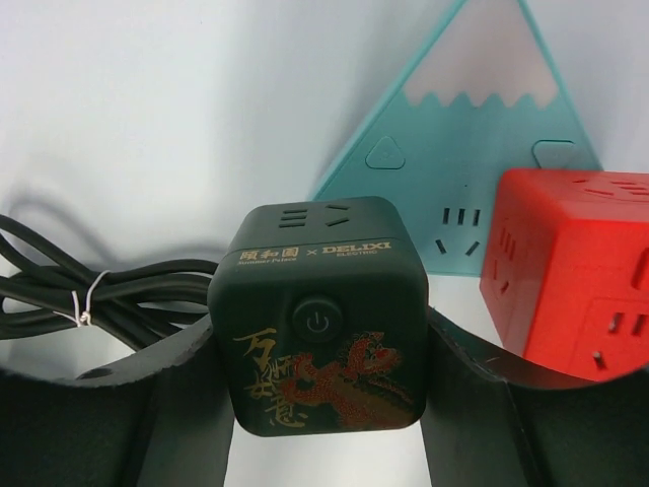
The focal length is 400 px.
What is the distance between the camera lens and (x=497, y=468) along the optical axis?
7.0cm

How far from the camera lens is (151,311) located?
0.704 feet

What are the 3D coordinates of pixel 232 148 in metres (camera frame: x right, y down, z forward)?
(-0.049, -0.050, 0.202)

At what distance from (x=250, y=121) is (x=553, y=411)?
181 millimetres

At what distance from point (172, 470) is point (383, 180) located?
0.486 ft

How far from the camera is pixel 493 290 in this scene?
176mm

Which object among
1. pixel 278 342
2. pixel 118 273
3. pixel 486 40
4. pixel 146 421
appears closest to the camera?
pixel 146 421

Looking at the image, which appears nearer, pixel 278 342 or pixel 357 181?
pixel 278 342

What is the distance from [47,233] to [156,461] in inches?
8.09

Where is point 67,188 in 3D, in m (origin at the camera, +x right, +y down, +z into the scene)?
(-0.144, -0.032, 0.216)

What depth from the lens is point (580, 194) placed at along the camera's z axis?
137 mm

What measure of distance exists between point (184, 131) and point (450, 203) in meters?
0.139

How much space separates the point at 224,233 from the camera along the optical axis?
212 mm

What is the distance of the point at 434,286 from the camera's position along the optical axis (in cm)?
20.6

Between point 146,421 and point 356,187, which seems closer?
point 146,421

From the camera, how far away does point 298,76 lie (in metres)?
0.190

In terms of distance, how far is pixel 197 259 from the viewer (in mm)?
211
